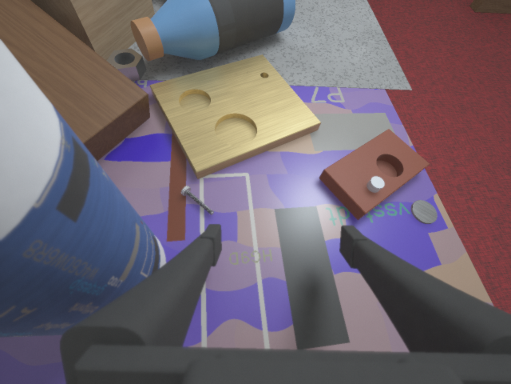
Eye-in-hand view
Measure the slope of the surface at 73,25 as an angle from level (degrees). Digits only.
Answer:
90
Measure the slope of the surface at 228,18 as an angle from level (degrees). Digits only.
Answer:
61
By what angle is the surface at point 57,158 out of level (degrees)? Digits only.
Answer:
87
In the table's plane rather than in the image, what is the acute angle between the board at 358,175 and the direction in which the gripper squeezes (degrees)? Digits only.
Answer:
37
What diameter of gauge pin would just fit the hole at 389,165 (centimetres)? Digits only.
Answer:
2
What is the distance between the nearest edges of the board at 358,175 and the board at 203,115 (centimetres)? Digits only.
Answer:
4
